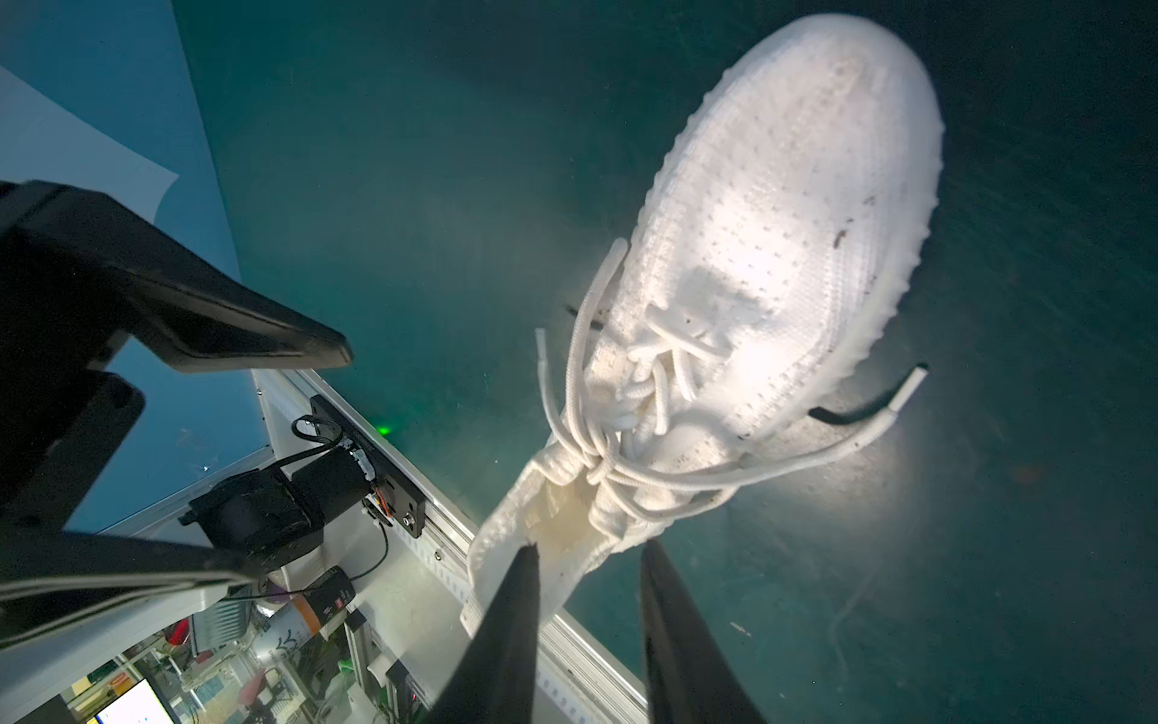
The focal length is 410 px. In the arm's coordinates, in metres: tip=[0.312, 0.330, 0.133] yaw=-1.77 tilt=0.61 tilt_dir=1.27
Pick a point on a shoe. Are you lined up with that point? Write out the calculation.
Shoe: at (781, 230)
Going straight down, the gripper lands at: (698, 399)
Error right in the image ≈ 0.017 m
Error up in the image ≈ 0.061 m
Image right, in the arm's axes = (cos(yaw), sin(yaw)) = (cos(-1.77), sin(-1.77)) = (-0.198, -0.980)
Image up, in the arm's axes = (-sin(yaw), cos(yaw)) = (0.980, -0.198)
Move = error right * image right + error up * image up = 0.017 * (-0.198, -0.980) + 0.061 * (0.980, -0.198) = (0.056, -0.029) m
Target = tip + move = (0.312, 0.330) + (0.056, -0.029) = (0.368, 0.301) m
Length of the move = sqrt(0.056^2 + (-0.029)^2) = 0.063 m
Lined up (within 0.02 m)? 0.063 >= 0.02, so no
